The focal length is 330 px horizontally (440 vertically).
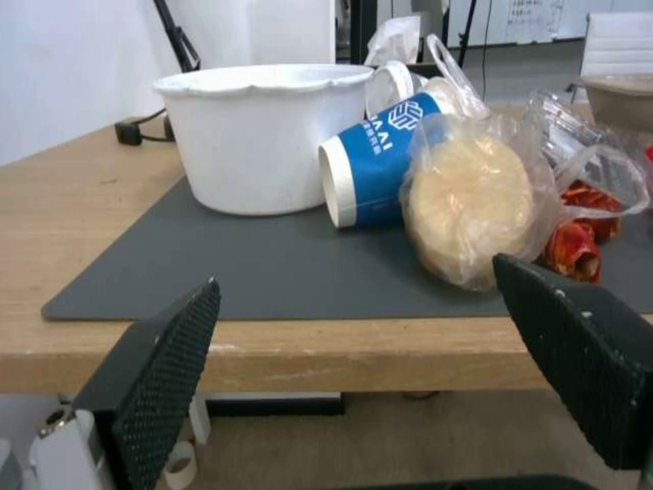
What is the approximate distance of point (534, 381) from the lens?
0.183 metres

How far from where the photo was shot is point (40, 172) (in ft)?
1.512

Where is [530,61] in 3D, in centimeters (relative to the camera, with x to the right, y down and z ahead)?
(153.7, -105.9, 248.3)

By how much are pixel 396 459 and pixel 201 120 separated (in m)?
0.946

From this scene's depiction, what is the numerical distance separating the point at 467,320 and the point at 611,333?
127mm

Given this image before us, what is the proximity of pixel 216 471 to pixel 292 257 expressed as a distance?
0.896m

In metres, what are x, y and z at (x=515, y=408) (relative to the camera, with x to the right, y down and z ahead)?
(0.639, 0.401, 1.121)

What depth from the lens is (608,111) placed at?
0.453 metres

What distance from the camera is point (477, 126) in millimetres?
218

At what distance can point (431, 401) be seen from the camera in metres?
1.144

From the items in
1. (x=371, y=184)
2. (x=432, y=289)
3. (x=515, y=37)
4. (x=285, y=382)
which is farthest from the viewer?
(x=515, y=37)

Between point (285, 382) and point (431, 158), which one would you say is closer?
point (285, 382)

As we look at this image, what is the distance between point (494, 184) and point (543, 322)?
0.425ft

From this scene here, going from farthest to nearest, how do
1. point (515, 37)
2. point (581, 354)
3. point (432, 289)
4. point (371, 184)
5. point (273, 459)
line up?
point (515, 37) > point (273, 459) > point (371, 184) > point (432, 289) > point (581, 354)

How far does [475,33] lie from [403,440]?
218.6cm

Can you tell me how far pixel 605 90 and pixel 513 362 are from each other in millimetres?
437

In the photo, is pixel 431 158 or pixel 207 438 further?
pixel 207 438

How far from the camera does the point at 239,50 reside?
728mm

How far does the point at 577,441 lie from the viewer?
103.1 cm

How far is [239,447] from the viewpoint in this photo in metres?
1.015

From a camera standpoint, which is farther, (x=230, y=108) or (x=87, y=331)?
(x=230, y=108)

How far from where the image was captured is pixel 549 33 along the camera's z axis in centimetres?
227.2

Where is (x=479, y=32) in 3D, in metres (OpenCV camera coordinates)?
(1.061, -1.124, 2.283)
